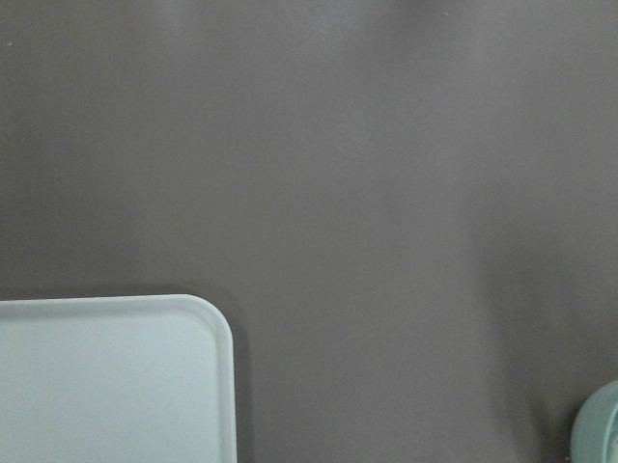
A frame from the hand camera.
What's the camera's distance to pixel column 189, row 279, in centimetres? about 31.3cm
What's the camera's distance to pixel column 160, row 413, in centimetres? about 29.3cm
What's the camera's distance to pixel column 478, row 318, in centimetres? about 37.5cm
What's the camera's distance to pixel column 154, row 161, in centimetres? about 31.9cm
